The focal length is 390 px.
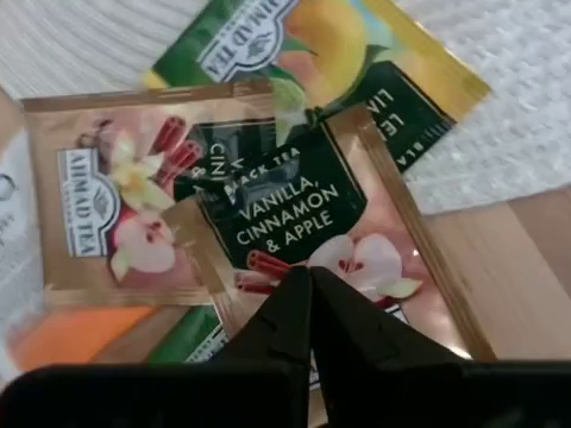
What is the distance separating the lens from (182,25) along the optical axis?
0.12 m

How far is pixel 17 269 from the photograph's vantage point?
0.13 m

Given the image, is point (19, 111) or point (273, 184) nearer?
point (273, 184)

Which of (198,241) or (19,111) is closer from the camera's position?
(198,241)

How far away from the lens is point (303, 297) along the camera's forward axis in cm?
8.2

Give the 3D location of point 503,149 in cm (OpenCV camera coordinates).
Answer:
(5.6, -1.7, 10.0)

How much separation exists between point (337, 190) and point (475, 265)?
4.2 cm

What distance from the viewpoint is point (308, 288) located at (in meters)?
0.09

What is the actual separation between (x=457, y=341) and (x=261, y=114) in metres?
0.08

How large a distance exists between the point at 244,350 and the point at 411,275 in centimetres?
5.7

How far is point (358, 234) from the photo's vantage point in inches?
4.02

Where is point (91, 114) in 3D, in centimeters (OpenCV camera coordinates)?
(-6.0, -3.0, 11.6)

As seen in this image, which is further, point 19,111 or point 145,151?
point 19,111

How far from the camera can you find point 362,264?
10.3cm

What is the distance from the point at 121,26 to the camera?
0.13m

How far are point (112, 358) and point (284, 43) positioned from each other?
0.11 m

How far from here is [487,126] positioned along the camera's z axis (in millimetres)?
101
